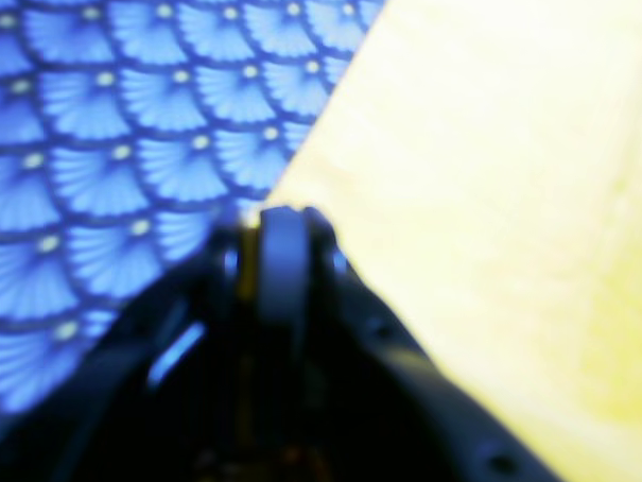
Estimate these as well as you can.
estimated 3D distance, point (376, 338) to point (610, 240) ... 215 mm.
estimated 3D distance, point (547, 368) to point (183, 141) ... 158 mm.
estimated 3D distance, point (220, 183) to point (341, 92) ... 68 mm.
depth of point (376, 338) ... 86 mm.
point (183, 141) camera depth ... 203 mm.
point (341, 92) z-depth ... 239 mm.
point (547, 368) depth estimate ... 223 mm.
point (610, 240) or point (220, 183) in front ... Point (220, 183).
